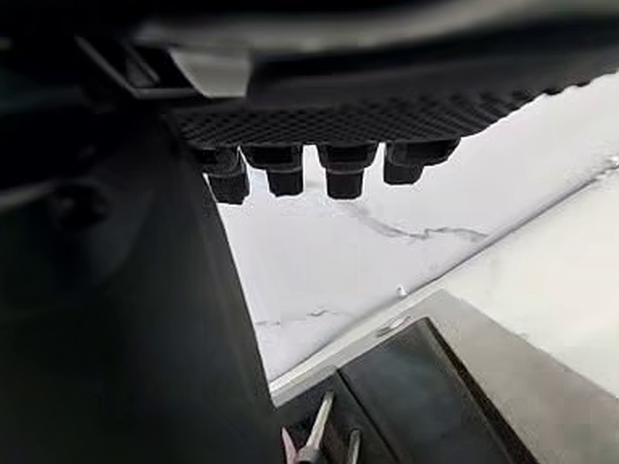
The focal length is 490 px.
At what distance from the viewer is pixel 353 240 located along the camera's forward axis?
0.47 metres

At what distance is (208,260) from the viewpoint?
63mm

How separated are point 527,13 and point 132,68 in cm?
4.1

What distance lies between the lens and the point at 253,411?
66 millimetres

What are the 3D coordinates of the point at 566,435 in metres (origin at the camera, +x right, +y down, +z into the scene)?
(0.051, 0.040, 0.092)

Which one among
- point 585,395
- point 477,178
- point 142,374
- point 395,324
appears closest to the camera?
point 142,374

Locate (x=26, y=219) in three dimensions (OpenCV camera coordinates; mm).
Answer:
(-26, -1, 45)

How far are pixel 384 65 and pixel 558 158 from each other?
1.458 feet

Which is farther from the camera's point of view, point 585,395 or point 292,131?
point 585,395

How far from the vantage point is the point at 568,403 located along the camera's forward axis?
0.10m

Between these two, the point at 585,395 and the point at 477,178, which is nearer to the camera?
the point at 585,395

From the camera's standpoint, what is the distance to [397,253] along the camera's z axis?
0.46 meters

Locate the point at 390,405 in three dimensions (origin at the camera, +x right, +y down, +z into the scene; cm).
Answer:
(5.1, 11.0, 29.7)

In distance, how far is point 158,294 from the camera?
53 millimetres

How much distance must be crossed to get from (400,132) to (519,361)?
0.301 ft

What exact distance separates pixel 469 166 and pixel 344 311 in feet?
0.59

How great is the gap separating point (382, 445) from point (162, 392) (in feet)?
0.91

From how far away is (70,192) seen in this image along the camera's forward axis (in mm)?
47

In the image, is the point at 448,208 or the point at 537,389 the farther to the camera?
the point at 448,208

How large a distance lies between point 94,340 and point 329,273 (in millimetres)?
423

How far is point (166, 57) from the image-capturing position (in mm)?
53

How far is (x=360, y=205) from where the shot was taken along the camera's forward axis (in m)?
0.47

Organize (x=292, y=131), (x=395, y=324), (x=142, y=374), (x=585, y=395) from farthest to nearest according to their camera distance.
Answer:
1. (x=395, y=324)
2. (x=585, y=395)
3. (x=292, y=131)
4. (x=142, y=374)
